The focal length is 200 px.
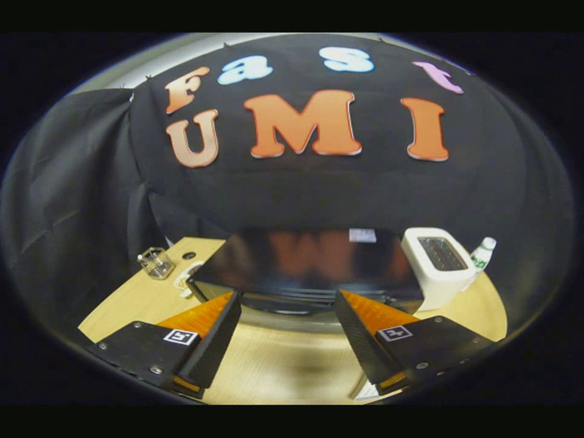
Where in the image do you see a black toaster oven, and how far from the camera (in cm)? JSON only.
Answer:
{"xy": [305, 261], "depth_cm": 33.2}

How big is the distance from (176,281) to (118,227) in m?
0.71

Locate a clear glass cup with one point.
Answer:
(156, 263)

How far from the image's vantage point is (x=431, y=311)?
1.012 ft

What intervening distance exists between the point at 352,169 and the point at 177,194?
0.84 metres

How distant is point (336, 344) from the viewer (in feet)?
0.99

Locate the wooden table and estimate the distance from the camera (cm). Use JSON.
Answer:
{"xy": [281, 365], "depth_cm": 27.0}

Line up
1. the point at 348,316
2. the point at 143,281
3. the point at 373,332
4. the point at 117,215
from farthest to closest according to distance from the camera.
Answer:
the point at 117,215 → the point at 143,281 → the point at 348,316 → the point at 373,332

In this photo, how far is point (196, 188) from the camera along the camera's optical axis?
0.85 metres

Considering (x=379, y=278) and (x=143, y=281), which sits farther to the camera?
(x=143, y=281)

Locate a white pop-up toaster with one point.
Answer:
(436, 265)

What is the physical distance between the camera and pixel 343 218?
0.72 m

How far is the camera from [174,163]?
2.630ft

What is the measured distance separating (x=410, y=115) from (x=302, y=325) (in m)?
0.74

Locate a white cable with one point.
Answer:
(184, 280)

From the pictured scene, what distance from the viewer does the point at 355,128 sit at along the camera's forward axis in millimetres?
553

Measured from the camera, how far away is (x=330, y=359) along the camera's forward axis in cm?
27.1

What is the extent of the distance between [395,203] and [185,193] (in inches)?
36.43

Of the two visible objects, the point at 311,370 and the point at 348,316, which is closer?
the point at 348,316

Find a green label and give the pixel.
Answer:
(481,252)

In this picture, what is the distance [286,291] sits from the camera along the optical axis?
0.857 feet

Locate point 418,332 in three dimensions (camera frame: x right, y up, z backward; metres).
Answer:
(0.063, -0.063, -0.067)

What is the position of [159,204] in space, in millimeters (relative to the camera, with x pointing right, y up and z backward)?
(-777, 110, -981)
